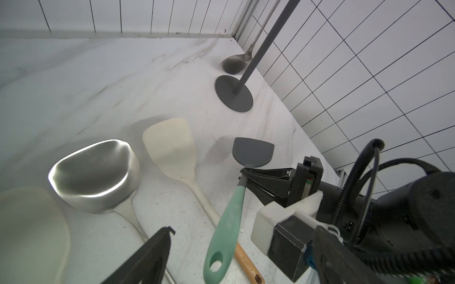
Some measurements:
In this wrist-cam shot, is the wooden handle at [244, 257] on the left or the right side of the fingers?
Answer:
right
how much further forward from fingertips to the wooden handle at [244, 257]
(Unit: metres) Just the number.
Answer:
0.116
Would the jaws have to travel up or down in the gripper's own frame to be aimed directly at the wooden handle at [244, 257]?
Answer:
down
